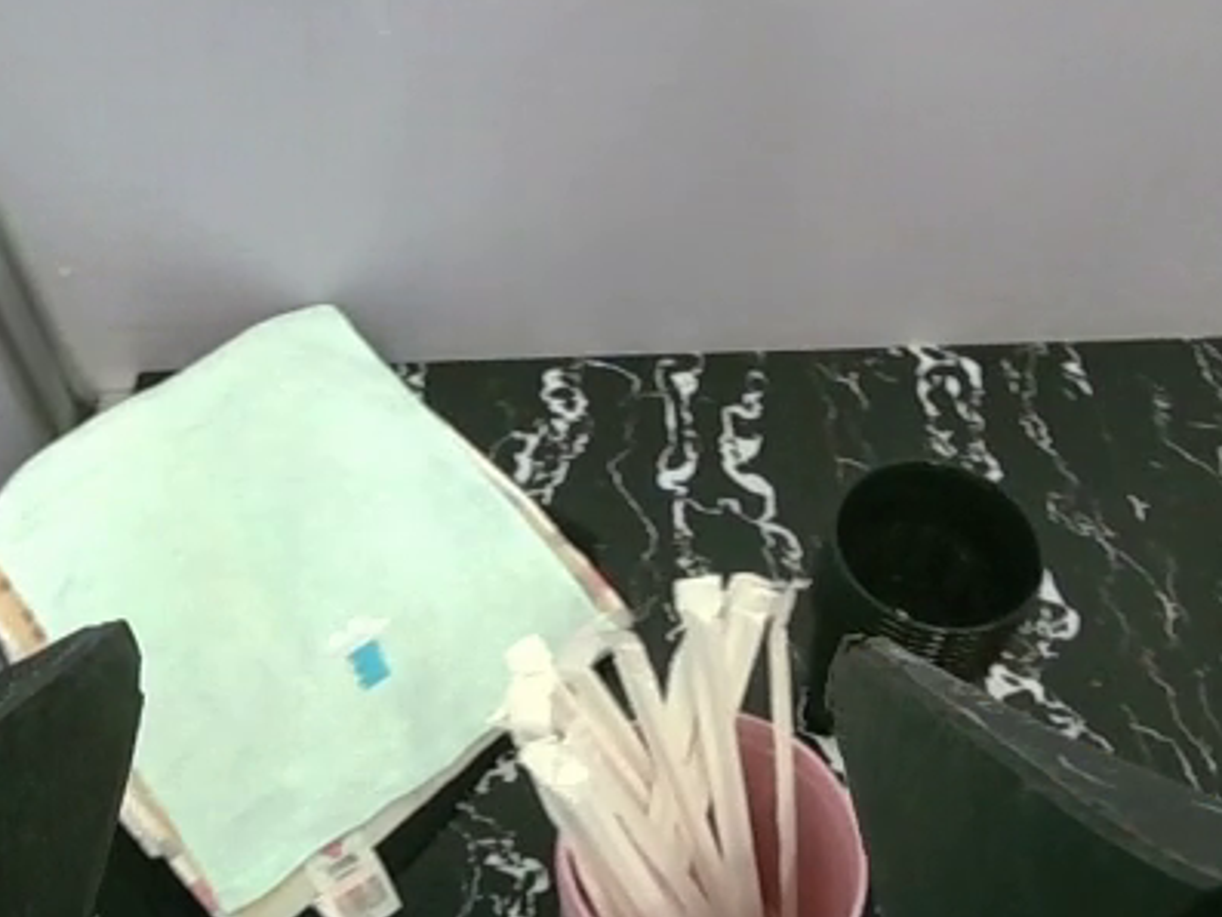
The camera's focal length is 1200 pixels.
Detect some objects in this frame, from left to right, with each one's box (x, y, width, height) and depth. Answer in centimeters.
white plastic stick: [613, 634, 107, 258]; 43.5 cm
white plastic stick: [665, 575, 58, 274]; 39.2 cm
white plastic stick: [723, 572, 59, 139]; 40.1 cm
black cup: [810, 462, 233, 270]; 56.3 cm

